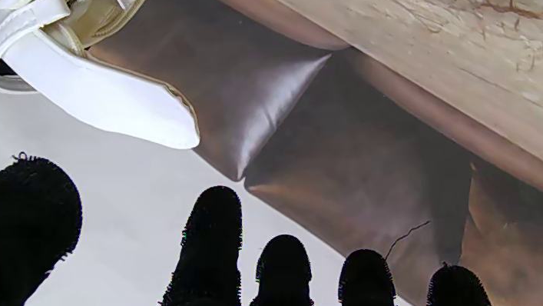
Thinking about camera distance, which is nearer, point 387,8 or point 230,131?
point 387,8

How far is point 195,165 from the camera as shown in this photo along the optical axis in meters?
0.534

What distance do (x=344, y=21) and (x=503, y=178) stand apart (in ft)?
0.835

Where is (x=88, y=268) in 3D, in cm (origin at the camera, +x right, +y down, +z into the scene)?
(-22.6, 14.3, 53.4)

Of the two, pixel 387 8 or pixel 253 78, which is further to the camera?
pixel 253 78

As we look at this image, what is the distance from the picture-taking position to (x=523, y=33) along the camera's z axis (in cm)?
21.8

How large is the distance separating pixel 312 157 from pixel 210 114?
0.463 ft

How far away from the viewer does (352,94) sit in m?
0.513

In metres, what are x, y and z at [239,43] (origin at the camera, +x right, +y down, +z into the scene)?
(-0.042, -0.143, 0.546)

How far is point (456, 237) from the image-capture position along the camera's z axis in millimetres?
470

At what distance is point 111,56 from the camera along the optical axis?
570 millimetres

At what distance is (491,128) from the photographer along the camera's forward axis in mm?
472

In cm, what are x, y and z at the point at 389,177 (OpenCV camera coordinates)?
(13.9, 2.9, 49.1)

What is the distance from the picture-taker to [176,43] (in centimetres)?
55.9

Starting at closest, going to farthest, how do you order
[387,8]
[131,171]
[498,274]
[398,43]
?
1. [387,8]
2. [398,43]
3. [498,274]
4. [131,171]

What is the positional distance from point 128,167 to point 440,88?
390mm

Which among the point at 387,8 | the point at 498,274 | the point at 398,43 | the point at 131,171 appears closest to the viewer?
the point at 387,8

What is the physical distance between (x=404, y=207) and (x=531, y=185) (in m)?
0.144

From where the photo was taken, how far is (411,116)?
49.8cm

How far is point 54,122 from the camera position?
57.2cm

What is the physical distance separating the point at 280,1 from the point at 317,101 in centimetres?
14.2

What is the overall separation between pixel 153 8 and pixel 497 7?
0.472m

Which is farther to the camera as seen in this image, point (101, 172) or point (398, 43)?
point (101, 172)
